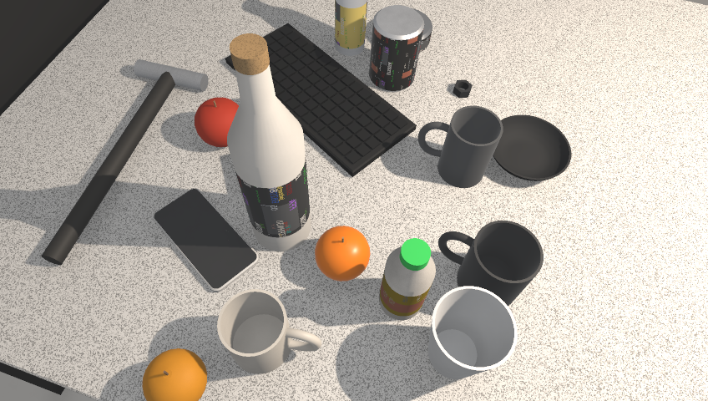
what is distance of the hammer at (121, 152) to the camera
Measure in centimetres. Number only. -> 67.6
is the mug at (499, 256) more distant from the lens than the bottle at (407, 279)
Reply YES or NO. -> YES
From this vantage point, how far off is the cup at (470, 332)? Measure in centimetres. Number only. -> 57.2
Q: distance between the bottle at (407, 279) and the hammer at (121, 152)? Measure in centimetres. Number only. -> 43.6
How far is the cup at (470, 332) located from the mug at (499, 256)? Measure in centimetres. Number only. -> 11.2
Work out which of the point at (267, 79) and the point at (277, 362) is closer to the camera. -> point at (267, 79)
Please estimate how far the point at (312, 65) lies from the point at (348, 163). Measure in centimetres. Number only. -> 19.6
